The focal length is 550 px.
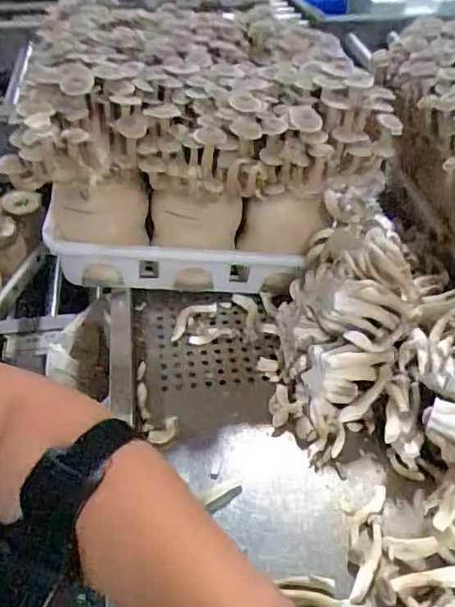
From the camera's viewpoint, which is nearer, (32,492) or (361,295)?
(32,492)

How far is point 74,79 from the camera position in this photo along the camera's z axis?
692 millimetres

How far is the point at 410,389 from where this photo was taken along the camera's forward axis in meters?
0.693

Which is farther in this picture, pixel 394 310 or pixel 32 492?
pixel 394 310

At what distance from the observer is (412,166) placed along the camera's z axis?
39.47 inches

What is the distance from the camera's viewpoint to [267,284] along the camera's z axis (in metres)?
0.904

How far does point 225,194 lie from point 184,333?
22.4 cm

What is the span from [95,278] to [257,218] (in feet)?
0.907

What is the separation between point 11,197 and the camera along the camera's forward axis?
1814mm

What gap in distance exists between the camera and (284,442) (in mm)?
696

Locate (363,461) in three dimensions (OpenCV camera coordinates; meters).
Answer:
(0.170, 0.199, 0.680)

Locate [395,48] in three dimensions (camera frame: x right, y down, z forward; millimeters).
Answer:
(314, -476, 1037)

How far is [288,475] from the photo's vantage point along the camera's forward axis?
670 mm

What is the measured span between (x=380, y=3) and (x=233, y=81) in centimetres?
211.7

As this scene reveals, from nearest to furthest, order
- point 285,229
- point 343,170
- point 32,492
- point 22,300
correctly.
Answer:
point 32,492 < point 343,170 < point 285,229 < point 22,300

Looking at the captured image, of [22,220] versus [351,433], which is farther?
[22,220]

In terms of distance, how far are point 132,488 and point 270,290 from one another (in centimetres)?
64.2

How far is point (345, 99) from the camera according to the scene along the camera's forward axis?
2.464 feet

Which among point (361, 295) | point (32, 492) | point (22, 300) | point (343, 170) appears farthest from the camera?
point (22, 300)

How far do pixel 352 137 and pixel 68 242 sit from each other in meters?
0.435

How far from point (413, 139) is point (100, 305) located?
35.74 inches

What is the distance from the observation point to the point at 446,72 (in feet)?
2.858

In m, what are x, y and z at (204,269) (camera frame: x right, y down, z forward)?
(-0.036, -0.053, 0.868)
